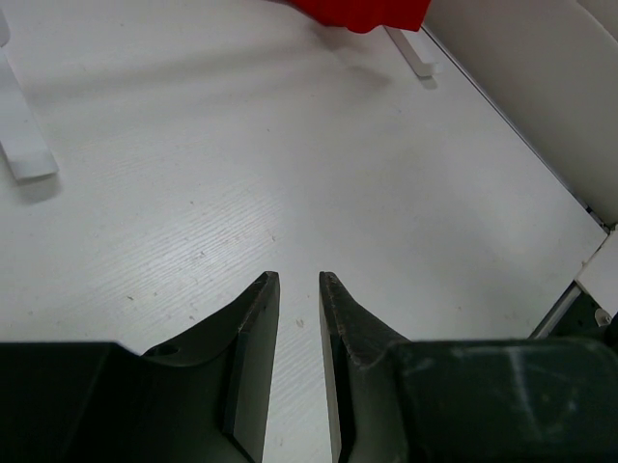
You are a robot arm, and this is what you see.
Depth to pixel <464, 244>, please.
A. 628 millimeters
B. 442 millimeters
B
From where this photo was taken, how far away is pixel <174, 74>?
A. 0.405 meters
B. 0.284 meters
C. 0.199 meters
A
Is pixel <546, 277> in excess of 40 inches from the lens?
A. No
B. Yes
A
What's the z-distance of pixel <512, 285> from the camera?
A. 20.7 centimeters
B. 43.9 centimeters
B
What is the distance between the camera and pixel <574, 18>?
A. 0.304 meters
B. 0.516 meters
B
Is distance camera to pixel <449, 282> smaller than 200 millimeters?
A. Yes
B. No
B
